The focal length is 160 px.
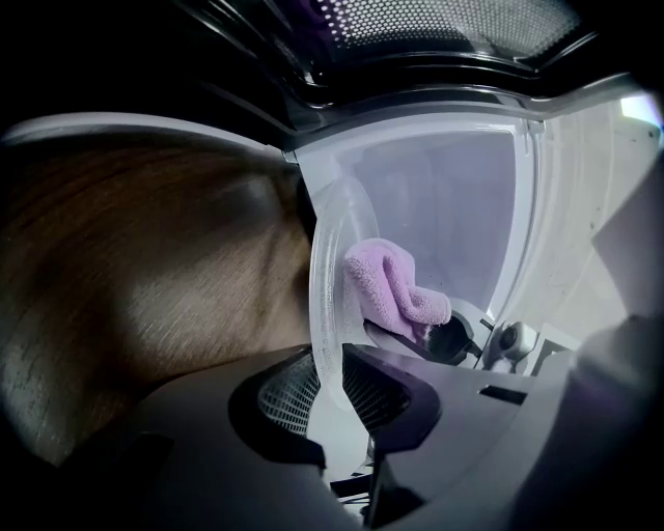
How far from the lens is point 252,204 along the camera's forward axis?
10.0cm

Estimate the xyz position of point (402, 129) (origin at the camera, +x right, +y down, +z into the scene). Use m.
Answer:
(0.057, -0.114, 0.097)

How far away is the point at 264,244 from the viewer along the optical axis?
4.30 inches

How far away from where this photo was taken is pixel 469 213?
0.754ft

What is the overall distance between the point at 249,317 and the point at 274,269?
0.138 feet

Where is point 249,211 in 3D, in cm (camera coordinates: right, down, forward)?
(-5.6, -3.9, 9.7)

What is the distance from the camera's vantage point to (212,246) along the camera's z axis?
0.231 feet

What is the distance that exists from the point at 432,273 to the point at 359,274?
1.115 feet

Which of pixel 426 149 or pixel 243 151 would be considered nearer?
pixel 243 151

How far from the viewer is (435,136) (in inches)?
7.41

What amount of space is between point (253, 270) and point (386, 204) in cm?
37.2

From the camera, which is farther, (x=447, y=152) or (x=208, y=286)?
(x=447, y=152)

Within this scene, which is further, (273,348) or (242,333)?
(273,348)

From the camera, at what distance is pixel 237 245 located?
0.086m

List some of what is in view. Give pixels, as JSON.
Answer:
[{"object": "clear glass turntable plate", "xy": [334, 260]}]

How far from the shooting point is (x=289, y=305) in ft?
0.432

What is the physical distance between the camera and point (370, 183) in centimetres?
35.1

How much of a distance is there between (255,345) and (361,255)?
92 mm
